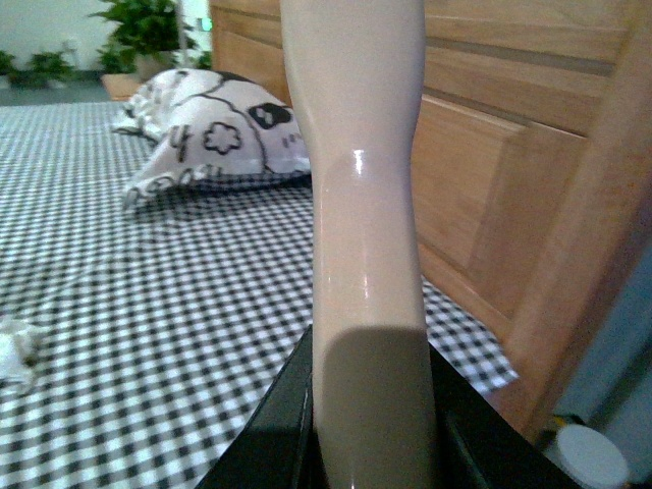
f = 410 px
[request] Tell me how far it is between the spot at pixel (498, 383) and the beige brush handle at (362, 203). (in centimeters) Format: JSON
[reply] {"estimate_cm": 44.1}
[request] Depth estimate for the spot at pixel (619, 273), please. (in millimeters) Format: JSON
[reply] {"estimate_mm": 387}
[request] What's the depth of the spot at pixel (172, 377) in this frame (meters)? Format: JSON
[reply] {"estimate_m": 0.411}
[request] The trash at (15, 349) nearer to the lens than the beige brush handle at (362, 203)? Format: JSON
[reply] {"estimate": false}
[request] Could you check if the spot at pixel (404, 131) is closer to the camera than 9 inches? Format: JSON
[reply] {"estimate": true}
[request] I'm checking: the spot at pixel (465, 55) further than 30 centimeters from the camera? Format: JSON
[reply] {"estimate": true}
